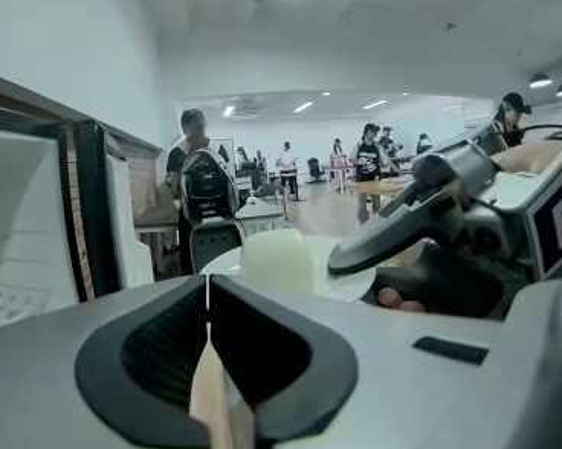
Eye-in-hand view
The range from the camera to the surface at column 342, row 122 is 4.97 m.
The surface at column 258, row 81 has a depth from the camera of 2.67 m.
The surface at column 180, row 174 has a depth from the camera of 1.13 m.
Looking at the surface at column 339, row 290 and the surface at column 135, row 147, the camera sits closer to the surface at column 339, row 290.
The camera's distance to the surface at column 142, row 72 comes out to 1.46 m.
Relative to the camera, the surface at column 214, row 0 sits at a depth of 1.79 m.
